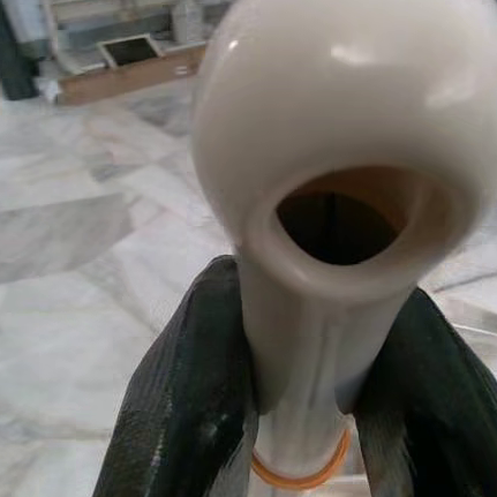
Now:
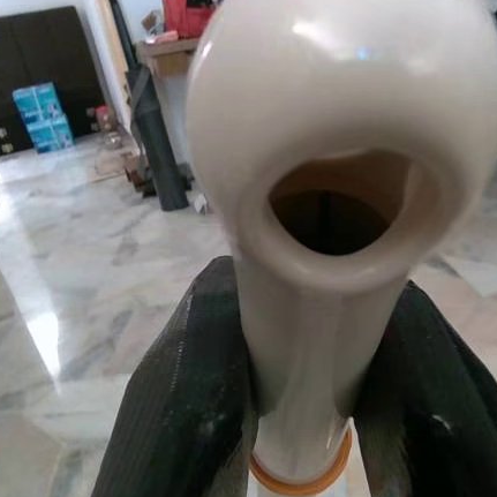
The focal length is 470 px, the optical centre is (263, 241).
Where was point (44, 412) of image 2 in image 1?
out of view
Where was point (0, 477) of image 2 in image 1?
out of view
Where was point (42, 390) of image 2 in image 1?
out of view
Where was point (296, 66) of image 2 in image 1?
moved
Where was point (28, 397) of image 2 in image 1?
out of view
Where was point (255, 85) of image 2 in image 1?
moved
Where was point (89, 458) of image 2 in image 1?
out of view
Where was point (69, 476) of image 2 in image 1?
out of view
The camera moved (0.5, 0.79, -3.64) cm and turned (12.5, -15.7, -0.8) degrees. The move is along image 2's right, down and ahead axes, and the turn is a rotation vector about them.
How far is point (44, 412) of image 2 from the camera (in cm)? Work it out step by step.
Same point in image 1: out of view, so can't triangulate
Depth ≈ 110.6 cm
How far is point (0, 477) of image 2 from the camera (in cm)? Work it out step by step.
Same point in image 1: out of view, so can't triangulate
Depth ≈ 97.1 cm
